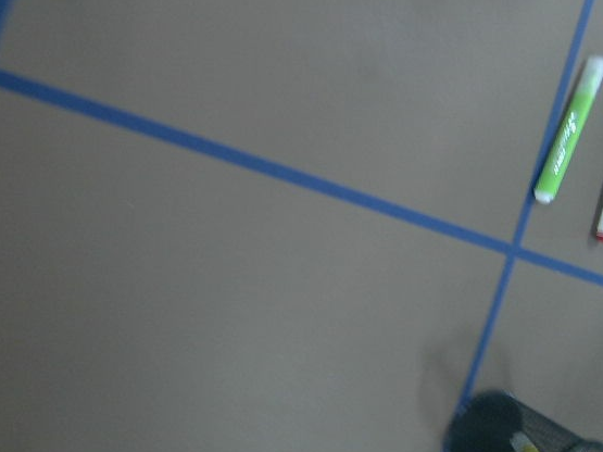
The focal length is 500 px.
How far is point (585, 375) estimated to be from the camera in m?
0.474

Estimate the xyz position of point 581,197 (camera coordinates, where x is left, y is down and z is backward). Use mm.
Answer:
(-249, -26, -443)

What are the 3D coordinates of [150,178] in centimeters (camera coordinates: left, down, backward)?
(9.3, -2.9, -31.0)

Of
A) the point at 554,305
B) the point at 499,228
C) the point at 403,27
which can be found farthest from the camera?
the point at 554,305

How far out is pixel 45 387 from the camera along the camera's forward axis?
304 mm

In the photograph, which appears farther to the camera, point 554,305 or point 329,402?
point 554,305

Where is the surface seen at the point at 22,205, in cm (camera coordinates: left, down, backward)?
(15.8, -1.1, -28.8)

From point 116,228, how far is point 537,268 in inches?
13.50

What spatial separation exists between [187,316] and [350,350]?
0.125 meters

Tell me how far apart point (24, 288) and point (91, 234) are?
0.048 meters

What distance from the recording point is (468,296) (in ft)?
1.349

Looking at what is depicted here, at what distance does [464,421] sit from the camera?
1.374 feet

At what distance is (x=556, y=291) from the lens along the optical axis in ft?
1.466

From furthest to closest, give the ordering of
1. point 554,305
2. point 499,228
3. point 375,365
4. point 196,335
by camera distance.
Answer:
point 554,305
point 499,228
point 375,365
point 196,335

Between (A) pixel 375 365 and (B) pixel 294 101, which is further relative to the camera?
(A) pixel 375 365

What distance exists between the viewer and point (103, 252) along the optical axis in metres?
0.306

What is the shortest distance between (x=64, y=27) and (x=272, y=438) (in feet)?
0.975

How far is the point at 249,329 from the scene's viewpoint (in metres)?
0.346

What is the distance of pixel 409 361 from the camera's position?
39.8 cm

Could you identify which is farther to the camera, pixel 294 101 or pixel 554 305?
pixel 554 305

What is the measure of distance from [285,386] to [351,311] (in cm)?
7.1

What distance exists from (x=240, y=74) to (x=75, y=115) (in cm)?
10.2

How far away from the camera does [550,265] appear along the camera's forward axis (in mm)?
440
